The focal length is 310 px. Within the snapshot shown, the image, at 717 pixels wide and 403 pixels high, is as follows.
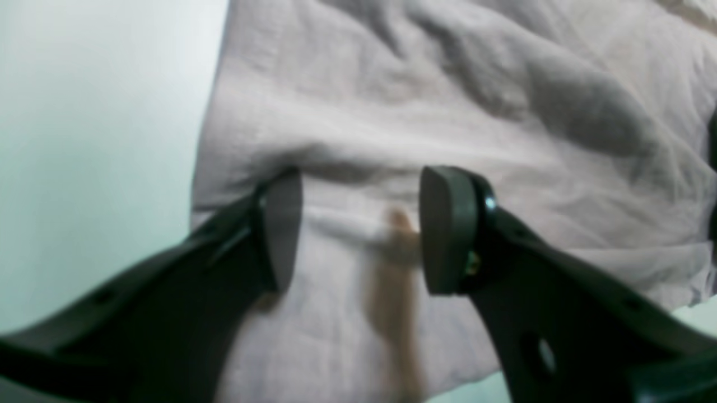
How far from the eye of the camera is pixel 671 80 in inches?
9.02

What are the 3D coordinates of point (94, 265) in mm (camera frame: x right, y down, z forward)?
(-85, 19, 94)

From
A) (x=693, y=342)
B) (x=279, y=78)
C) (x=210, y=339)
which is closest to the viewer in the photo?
(x=693, y=342)

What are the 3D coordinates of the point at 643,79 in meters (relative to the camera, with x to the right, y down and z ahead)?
(0.202, -0.090, 0.216)

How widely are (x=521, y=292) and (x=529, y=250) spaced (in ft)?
0.036

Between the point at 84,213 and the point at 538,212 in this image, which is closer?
the point at 84,213

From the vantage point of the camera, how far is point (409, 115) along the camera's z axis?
0.146m

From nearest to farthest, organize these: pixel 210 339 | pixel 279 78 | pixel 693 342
pixel 693 342 → pixel 210 339 → pixel 279 78

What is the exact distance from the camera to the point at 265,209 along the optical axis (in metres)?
0.083

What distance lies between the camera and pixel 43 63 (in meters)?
0.092

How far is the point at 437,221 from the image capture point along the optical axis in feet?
0.315

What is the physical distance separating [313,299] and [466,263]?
65 millimetres

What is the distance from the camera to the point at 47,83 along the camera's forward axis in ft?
0.303

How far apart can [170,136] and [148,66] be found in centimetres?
2.4

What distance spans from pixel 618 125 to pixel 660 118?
6.7 centimetres

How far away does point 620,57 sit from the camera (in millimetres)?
208

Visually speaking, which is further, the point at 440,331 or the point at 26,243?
the point at 440,331

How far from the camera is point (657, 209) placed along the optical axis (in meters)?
0.192

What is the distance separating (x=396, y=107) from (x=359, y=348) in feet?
0.359

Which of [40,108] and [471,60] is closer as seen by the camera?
[40,108]

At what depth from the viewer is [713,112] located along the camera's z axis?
0.246 meters

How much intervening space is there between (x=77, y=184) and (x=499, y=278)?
129mm

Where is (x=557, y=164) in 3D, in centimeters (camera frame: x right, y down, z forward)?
(10.9, -2.3, 17.1)
